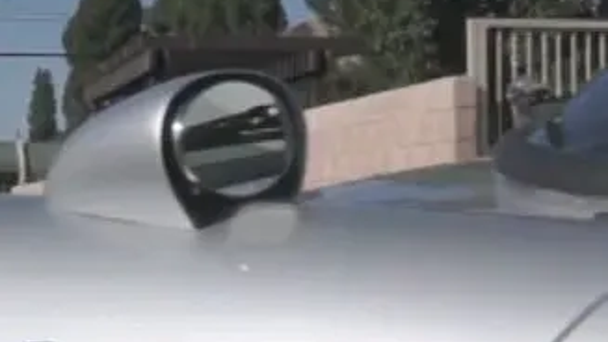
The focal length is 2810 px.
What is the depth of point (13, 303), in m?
1.995
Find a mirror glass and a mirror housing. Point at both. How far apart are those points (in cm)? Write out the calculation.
Mirror glass: at (233, 140), depth ~ 204.2 cm
Mirror housing: at (185, 151), depth ~ 202.5 cm
Gap across the image ~ 3.6 cm
Depth gap = 204.2 - 202.5 = 1.7 cm
Straight-line distance = sqrt(gap across the image**2 + depth gap**2) = sqrt(3.6**2 + 1.7**2) = 4.0 cm
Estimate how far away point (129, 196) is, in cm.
202.5
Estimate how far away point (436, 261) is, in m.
1.968
